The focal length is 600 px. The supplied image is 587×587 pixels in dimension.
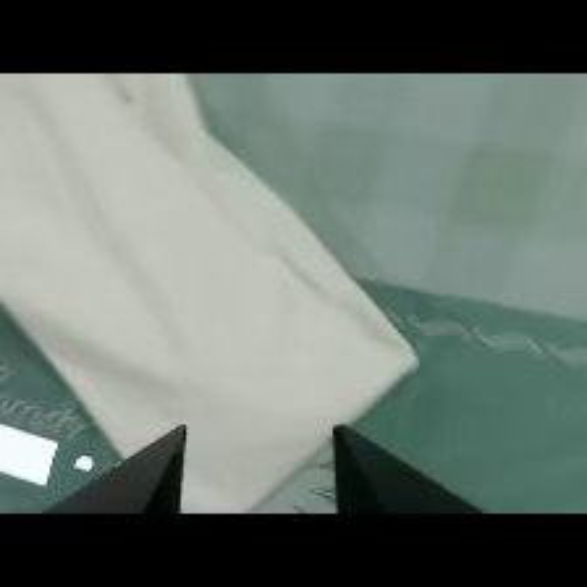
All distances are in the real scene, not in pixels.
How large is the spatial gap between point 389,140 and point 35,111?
233 millimetres

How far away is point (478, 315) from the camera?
32.2 cm

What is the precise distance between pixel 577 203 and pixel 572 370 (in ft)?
0.28

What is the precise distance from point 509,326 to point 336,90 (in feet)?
0.51

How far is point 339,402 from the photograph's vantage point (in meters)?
0.36

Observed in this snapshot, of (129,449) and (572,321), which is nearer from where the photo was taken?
(572,321)

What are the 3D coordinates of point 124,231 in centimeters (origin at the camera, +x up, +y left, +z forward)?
(6.1, 8.5, 39.1)

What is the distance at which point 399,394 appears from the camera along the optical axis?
0.35 m

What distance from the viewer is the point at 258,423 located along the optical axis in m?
0.38

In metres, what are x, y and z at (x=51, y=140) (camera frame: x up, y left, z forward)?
(0.123, 0.135, 0.398)

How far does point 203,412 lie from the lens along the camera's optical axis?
0.40m

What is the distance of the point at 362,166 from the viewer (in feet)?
1.08

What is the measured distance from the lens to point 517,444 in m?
0.33

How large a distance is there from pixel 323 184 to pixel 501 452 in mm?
179

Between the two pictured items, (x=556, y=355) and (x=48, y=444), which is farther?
(x=48, y=444)

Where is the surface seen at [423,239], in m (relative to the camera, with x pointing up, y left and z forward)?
(0.047, -0.091, 0.325)

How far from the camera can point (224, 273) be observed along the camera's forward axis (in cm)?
37.1

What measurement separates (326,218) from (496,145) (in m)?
0.10

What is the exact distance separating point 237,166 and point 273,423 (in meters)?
0.16

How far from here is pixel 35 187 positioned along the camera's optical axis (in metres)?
0.41
